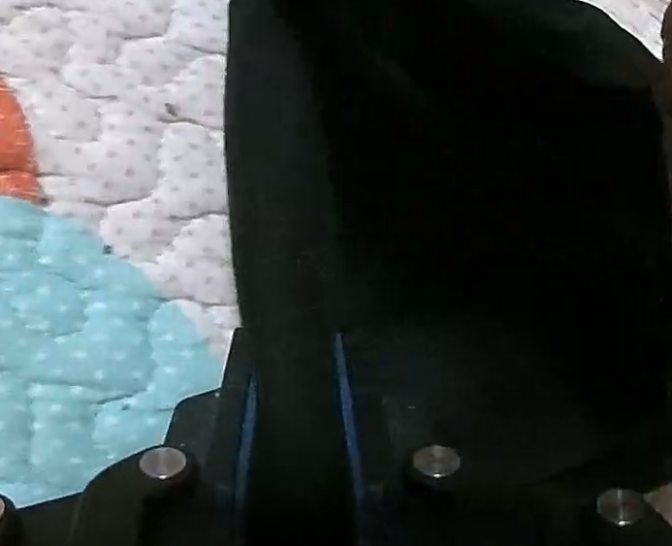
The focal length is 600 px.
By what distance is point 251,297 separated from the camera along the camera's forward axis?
0.408ft

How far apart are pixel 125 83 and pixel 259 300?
0.063m

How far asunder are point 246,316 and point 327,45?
0.230ft

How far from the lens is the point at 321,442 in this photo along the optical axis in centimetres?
10.5

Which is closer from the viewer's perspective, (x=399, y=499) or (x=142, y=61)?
(x=399, y=499)

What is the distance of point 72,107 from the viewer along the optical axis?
0.125 meters

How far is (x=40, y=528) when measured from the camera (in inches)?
2.56

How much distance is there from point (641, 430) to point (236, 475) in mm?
145

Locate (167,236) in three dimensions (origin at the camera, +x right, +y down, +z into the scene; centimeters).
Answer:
(-3.8, -0.8, 13.2)

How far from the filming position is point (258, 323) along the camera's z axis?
116 mm

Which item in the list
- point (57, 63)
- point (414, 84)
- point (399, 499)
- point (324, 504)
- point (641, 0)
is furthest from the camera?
point (641, 0)

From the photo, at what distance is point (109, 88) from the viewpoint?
5.14 inches

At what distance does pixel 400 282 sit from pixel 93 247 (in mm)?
70

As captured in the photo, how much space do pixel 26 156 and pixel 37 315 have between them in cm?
3.6

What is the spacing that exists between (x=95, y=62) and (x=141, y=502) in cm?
10.8

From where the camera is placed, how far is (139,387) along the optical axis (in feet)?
0.396

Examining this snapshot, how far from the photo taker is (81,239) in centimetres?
12.1

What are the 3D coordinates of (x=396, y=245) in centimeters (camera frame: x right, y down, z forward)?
(1.4, -0.6, 14.1)

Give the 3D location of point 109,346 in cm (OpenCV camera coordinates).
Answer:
(-4.7, 1.7, 11.9)

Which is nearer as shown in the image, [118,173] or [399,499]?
[399,499]

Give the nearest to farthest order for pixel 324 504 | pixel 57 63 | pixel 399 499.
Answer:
1. pixel 399 499
2. pixel 324 504
3. pixel 57 63

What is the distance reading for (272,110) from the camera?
0.133 m
